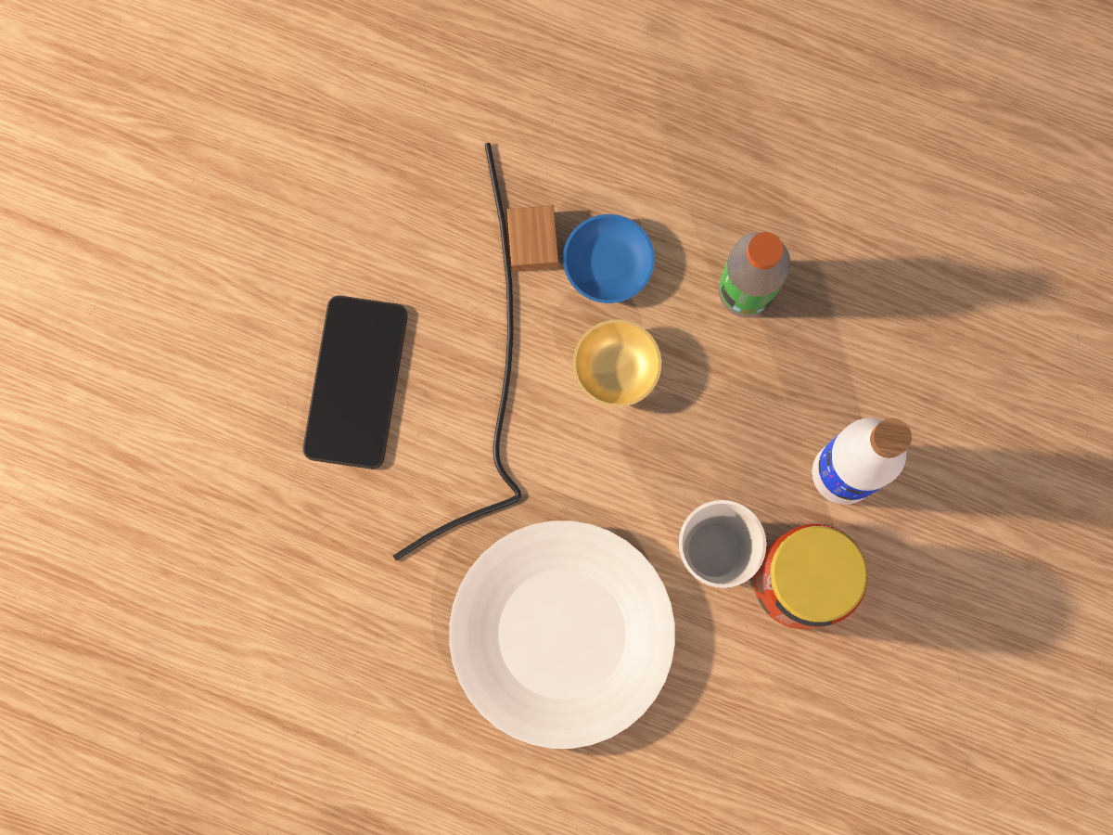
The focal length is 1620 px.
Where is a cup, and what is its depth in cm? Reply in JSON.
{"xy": [722, 544], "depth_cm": 150.5}
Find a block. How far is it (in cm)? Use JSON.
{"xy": [532, 238], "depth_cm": 153.2}
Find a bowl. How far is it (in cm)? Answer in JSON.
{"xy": [617, 363], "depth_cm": 153.2}
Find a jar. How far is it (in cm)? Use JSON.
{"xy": [812, 577], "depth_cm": 139.0}
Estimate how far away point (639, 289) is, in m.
1.528
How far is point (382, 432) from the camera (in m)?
1.519
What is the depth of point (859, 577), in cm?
139.0
